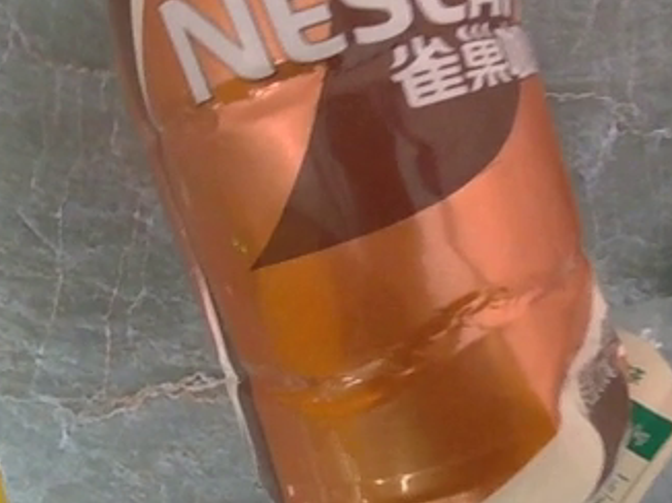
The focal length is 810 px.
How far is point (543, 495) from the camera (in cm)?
9.6
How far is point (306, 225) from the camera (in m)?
0.092
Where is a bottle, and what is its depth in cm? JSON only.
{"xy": [330, 75], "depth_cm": 8.9}
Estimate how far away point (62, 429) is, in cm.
14.1
